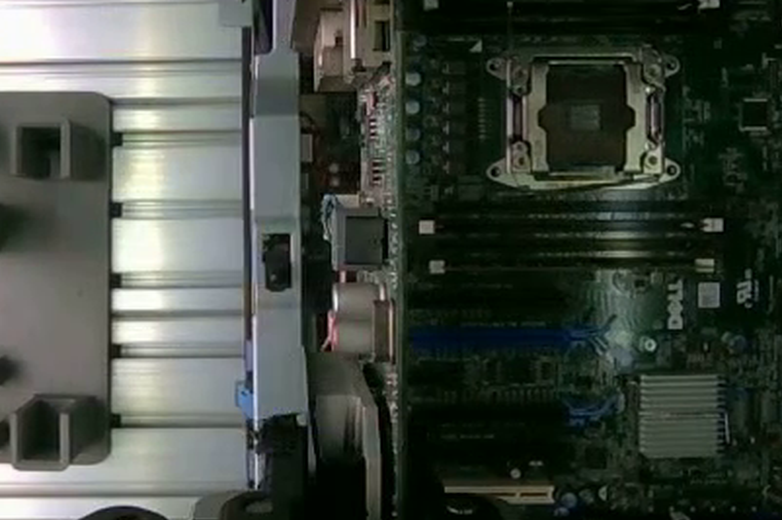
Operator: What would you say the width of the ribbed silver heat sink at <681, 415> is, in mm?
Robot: approx. 45 mm
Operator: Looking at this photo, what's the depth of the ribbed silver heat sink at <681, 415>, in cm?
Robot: approx. 40.1 cm
